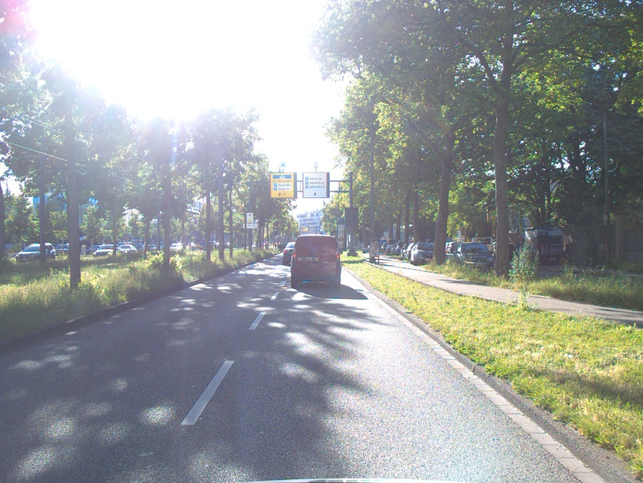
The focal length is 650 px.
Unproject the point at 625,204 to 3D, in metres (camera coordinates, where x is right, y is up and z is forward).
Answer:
(21.42, 2.50, 45.51)

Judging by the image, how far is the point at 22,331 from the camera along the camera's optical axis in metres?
9.64

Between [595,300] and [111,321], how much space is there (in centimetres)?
1030

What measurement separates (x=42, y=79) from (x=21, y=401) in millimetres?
12046

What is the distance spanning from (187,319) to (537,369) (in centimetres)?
775

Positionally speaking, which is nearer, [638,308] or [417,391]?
[417,391]

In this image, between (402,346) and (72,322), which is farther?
(72,322)

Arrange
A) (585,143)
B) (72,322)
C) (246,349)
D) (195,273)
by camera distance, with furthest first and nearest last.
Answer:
(585,143), (195,273), (72,322), (246,349)

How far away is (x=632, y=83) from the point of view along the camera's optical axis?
955 inches

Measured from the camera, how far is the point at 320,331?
11.2 meters

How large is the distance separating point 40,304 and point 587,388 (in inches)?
388

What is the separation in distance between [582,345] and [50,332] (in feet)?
25.7

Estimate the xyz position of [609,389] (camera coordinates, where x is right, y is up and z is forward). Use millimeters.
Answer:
(2686, -1311, 6042)

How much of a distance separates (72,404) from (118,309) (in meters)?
7.75

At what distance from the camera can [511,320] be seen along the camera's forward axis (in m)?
10.9

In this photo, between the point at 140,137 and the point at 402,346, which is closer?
the point at 402,346

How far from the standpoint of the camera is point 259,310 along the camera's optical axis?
14.6 meters

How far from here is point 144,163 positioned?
77.5ft

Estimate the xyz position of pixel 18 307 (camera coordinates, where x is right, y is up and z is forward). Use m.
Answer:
(-5.50, -1.14, 11.82)

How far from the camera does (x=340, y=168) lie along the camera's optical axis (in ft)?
233

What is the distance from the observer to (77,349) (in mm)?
9259

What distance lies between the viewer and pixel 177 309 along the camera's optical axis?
1512 centimetres

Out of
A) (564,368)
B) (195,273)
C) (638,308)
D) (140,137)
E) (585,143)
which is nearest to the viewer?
(564,368)
